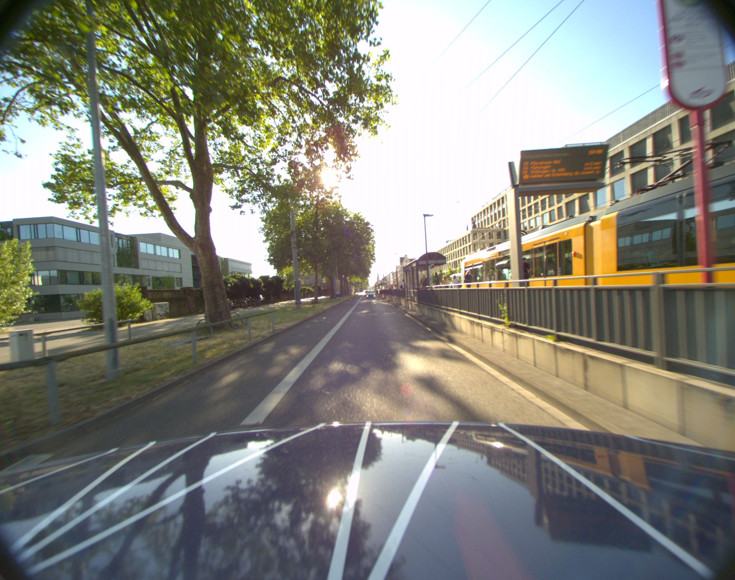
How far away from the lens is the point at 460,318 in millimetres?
8152

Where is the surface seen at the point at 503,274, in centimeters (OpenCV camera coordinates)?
(782, -104, 1500)

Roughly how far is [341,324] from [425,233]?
6.17m

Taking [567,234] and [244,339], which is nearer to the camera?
[244,339]

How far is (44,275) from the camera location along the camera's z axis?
42.1 meters

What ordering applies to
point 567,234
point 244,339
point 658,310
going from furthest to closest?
1. point 567,234
2. point 244,339
3. point 658,310

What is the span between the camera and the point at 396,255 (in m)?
27.1

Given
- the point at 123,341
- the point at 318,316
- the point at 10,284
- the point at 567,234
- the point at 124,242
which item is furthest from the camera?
the point at 124,242

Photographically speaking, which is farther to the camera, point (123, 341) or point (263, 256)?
point (263, 256)

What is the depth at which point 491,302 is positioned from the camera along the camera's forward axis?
5.90 metres

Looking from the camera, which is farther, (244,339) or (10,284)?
(10,284)

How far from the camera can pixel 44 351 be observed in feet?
23.2

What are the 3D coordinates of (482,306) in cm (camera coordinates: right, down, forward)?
(283, 34, 645)

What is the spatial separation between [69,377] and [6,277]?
26.7 meters

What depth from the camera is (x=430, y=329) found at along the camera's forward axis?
9657 mm

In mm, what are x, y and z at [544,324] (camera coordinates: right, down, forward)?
(2836, 522, 4184)

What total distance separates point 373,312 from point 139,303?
46.6ft

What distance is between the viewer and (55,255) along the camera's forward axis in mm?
41590

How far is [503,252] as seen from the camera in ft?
46.6

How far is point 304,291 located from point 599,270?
6033 cm

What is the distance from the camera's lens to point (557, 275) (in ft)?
33.1

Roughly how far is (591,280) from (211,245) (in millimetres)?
13783

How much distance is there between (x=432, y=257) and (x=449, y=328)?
7.22 m
